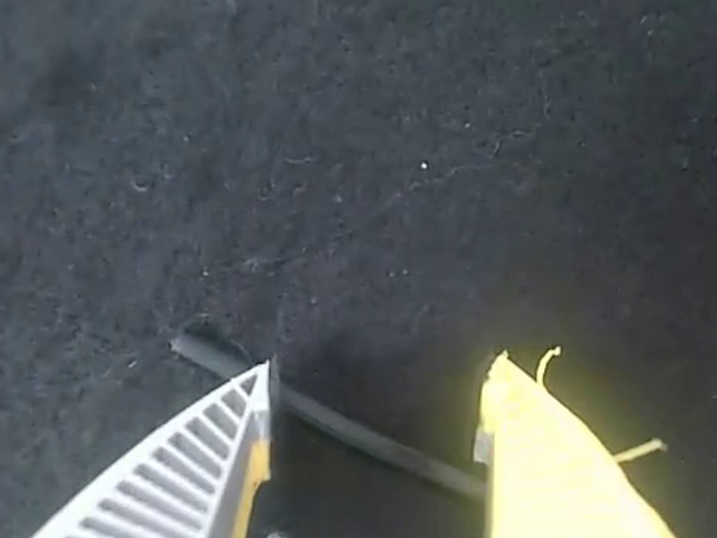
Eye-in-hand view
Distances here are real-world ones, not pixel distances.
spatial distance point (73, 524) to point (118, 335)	4.9cm
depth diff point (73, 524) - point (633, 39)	-5.4cm
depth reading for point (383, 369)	13.2cm
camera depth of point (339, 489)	13.1cm
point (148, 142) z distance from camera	12.9cm
